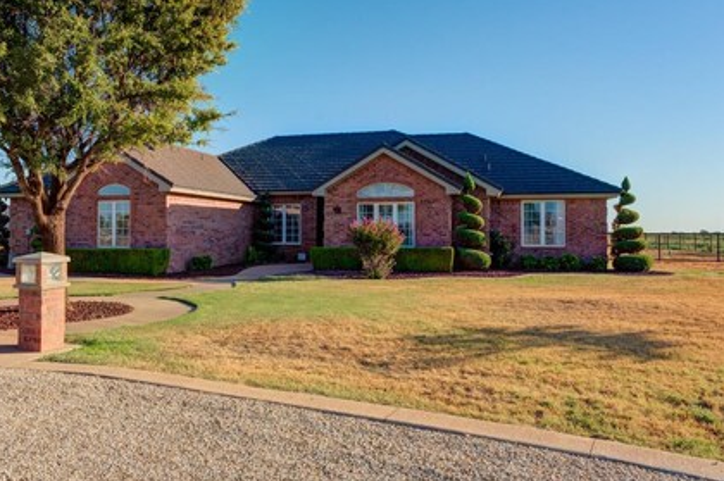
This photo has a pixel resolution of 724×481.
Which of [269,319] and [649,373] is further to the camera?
[269,319]

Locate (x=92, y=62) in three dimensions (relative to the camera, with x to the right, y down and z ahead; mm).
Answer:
(-4820, -3171, 10984)

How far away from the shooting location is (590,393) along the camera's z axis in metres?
7.31

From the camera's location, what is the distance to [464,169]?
25.9 meters

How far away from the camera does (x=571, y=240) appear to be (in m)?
26.5

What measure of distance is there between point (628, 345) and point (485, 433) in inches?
202

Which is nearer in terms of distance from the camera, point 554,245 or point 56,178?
point 56,178

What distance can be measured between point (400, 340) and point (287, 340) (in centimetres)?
177

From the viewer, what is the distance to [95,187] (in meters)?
24.1

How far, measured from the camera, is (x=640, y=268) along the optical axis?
24877 millimetres

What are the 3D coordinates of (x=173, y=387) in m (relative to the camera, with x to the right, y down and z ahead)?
(-2.06, 1.60, 6.86)

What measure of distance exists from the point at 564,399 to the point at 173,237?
62.5 feet

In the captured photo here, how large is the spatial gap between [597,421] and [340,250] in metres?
18.3

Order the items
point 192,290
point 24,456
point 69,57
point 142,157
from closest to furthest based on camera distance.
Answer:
point 24,456
point 69,57
point 192,290
point 142,157

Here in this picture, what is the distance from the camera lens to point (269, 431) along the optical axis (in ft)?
18.1

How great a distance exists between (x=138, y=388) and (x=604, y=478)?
458cm

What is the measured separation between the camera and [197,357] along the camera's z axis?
847 centimetres

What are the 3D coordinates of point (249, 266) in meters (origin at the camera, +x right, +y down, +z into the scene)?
(-4.87, 1.11, 27.16)

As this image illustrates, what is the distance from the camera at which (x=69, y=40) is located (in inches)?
434

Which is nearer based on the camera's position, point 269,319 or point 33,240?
point 269,319

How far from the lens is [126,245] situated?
23.9 meters

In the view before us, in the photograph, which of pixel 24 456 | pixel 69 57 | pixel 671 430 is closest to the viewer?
pixel 24 456

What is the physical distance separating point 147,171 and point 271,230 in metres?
7.59
